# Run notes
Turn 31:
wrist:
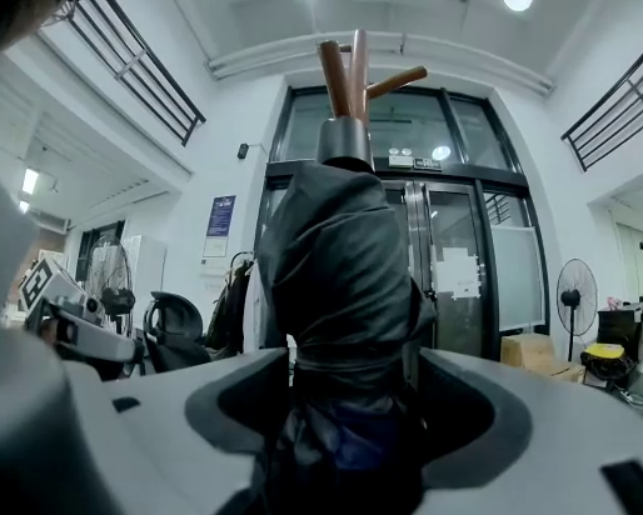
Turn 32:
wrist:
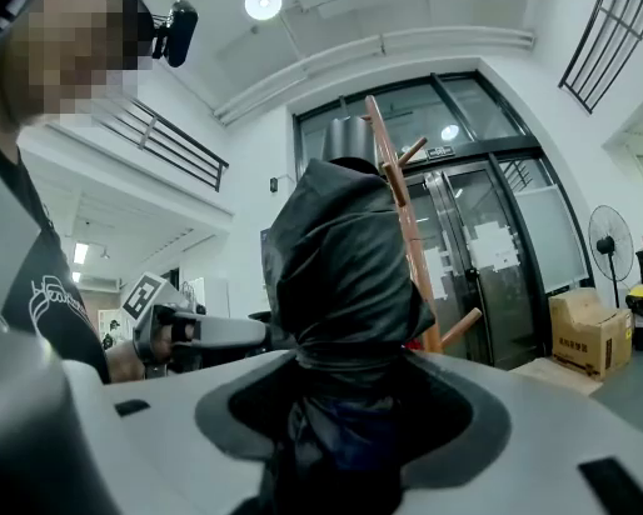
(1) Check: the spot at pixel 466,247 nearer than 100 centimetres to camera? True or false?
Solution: False.
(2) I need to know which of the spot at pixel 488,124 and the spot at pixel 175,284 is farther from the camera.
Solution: The spot at pixel 175,284.
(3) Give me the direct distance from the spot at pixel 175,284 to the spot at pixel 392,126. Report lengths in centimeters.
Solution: 476 centimetres.
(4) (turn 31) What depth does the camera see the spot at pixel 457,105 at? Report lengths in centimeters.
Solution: 212 centimetres.
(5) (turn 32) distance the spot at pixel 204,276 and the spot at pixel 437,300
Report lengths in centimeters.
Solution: 312 centimetres.
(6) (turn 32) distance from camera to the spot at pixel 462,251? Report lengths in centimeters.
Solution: 164 centimetres.
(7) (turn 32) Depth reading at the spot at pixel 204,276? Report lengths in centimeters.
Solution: 269 centimetres.
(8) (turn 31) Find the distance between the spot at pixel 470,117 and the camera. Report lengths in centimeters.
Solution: 205 centimetres.
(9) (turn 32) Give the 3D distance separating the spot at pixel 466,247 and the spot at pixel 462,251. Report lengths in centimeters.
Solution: 7 centimetres.
